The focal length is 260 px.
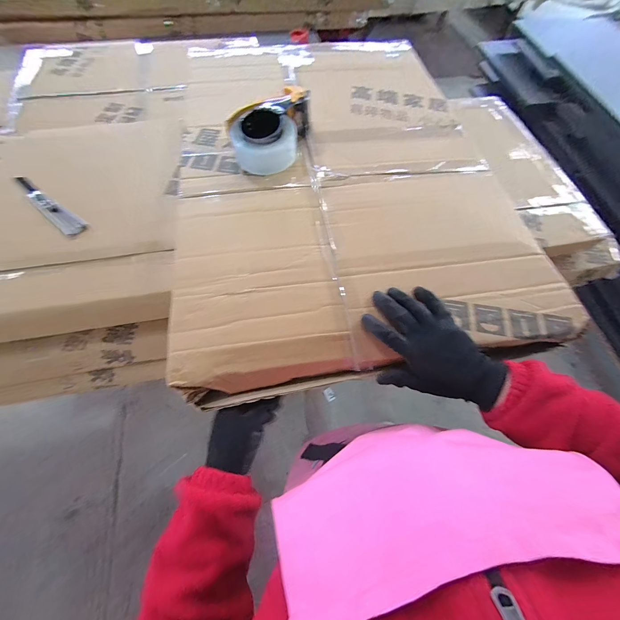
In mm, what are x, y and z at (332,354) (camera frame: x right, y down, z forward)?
(29, 59, 350)

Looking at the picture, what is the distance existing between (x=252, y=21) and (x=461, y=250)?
1.720 meters

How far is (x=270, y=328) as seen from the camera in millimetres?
353

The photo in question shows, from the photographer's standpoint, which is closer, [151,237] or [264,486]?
[151,237]

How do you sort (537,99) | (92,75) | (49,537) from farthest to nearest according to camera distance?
(537,99) → (49,537) → (92,75)

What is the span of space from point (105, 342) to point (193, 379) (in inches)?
10.69

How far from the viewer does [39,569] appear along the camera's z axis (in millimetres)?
1083

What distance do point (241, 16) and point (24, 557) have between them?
8.601 feet

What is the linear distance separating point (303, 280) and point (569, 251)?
62.4 centimetres

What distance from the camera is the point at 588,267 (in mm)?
593

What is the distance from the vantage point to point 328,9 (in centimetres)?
128.4

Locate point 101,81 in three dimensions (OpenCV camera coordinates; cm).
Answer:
(-72.3, -79.2, 91.1)

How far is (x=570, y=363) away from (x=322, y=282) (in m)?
1.710

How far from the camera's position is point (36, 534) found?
1.105 m

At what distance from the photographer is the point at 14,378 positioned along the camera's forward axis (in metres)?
0.547

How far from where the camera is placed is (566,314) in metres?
0.376

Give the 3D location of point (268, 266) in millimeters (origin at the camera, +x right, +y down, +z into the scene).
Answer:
(-61, -65, 389)

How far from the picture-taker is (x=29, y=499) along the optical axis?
114.3 cm

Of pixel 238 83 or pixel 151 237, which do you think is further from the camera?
pixel 238 83

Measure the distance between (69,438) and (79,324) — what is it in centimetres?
125.0

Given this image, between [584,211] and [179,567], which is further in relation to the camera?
[584,211]

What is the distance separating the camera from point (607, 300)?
1.136 m

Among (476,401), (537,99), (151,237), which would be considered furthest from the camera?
(537,99)
